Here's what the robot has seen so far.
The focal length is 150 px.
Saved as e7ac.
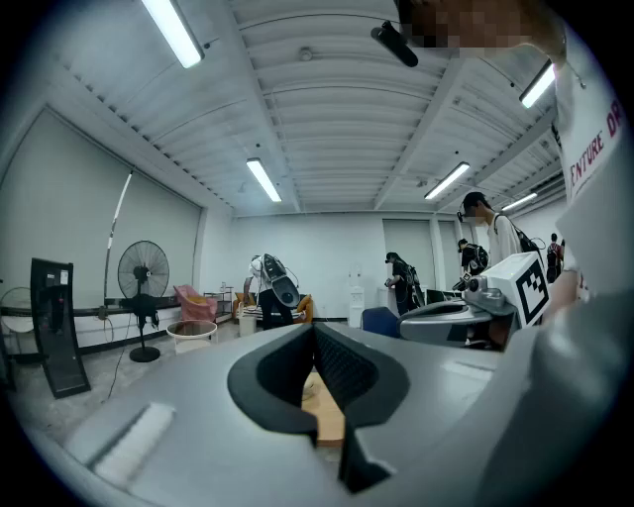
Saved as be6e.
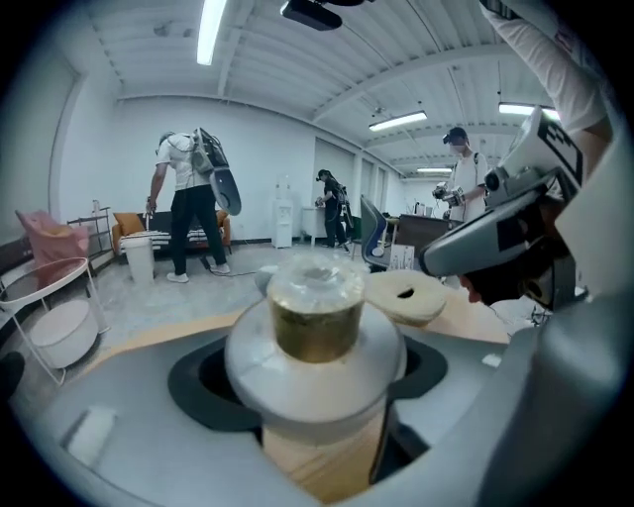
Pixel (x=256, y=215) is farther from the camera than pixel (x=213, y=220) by one hundred fifty-six centimetres.
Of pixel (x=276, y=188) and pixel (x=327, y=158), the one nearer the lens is pixel (x=276, y=188).
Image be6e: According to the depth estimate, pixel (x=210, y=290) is one hundred twelve centimetres from the camera.
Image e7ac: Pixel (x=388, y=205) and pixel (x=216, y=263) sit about four hundred seventy-one centimetres from each other.
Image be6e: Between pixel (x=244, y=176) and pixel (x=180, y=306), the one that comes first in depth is pixel (x=180, y=306).
